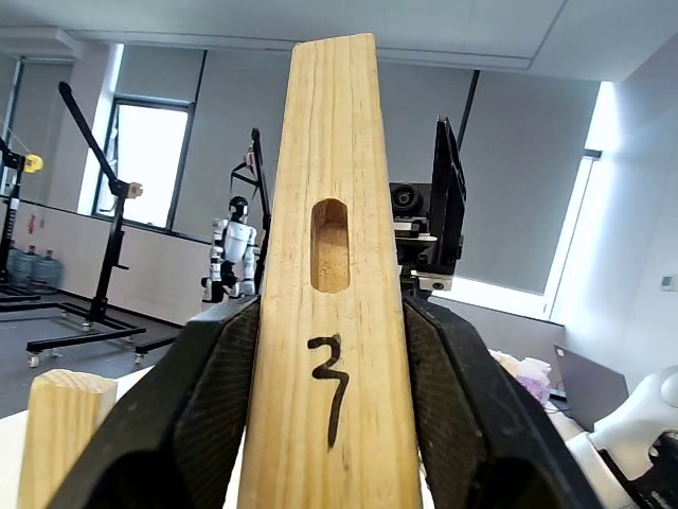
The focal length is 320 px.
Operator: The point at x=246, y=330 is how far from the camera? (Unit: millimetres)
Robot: Estimated at 76 mm.
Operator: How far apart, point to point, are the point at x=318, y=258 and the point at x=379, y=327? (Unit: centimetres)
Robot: Just about 3.2 cm.
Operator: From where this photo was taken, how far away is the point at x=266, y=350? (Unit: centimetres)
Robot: It's about 8.0 cm away.
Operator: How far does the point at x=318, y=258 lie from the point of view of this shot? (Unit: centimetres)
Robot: The camera is 10.1 cm from the point at x=318, y=258.
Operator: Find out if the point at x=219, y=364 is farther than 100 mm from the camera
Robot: No.
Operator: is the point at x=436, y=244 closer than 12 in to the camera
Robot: Yes.
